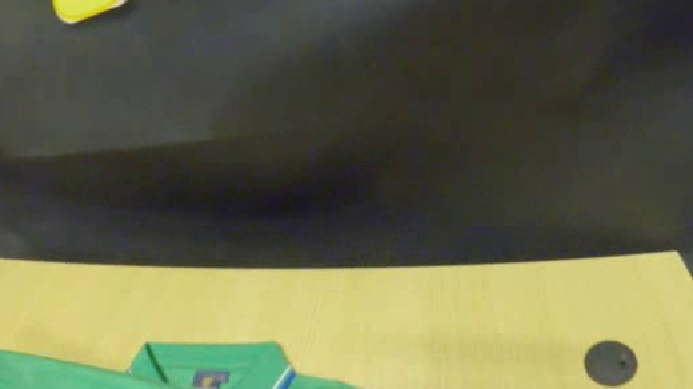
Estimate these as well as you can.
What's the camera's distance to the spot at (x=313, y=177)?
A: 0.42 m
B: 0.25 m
A
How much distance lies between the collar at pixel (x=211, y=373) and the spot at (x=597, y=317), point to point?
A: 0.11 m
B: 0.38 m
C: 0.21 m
B
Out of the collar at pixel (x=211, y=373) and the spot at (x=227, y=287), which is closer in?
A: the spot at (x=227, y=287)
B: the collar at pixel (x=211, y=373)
B
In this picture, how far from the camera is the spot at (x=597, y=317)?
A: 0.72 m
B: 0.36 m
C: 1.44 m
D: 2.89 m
B
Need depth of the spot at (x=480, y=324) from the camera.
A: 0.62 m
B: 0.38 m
B
